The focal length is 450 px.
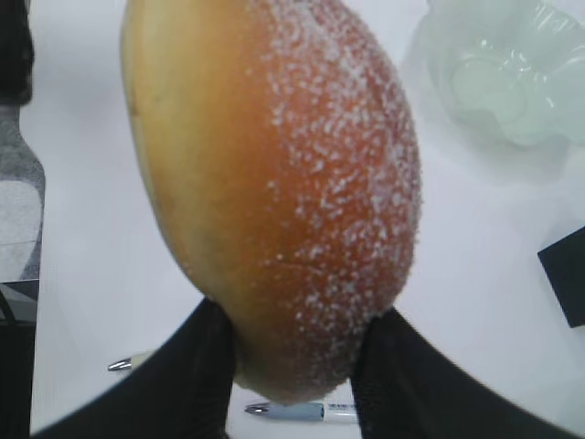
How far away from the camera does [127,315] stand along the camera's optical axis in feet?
1.122

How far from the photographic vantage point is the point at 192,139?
8.0 cm

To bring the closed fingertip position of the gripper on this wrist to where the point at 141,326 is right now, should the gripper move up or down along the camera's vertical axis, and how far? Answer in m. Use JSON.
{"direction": "down", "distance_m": 0.068}

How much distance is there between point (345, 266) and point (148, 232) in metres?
0.319

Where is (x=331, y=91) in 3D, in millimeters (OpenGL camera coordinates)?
(6, 19, -79)

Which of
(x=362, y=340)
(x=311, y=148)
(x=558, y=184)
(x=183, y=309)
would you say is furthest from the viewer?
(x=558, y=184)

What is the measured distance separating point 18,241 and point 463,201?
43.60 inches

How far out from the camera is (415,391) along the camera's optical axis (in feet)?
0.233

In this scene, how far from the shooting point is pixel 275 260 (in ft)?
0.274

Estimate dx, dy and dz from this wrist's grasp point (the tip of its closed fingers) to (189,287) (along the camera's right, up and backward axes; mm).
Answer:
(-82, -42, -238)

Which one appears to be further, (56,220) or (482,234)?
(482,234)

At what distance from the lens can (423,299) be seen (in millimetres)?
386

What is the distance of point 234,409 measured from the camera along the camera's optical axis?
12.75 inches

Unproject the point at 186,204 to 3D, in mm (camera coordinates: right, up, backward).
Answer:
(-21, 0, -85)

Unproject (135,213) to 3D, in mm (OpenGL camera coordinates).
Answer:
(-135, -9, -381)

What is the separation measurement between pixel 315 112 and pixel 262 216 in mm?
21

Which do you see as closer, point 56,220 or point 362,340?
point 362,340

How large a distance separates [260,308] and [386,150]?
0.130ft

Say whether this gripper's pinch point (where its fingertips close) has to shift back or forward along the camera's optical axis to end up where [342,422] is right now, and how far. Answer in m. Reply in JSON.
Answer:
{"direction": "forward", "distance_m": 0.206}

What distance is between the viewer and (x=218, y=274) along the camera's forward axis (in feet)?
0.297

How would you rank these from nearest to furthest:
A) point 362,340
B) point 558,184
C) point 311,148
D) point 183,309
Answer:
point 311,148 < point 362,340 < point 183,309 < point 558,184

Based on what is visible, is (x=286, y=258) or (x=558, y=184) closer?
(x=286, y=258)

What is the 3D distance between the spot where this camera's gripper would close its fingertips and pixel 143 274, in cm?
26.7

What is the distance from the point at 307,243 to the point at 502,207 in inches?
16.39

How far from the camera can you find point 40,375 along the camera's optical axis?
315 millimetres

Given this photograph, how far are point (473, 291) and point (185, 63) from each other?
0.379m

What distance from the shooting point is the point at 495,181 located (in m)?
0.459
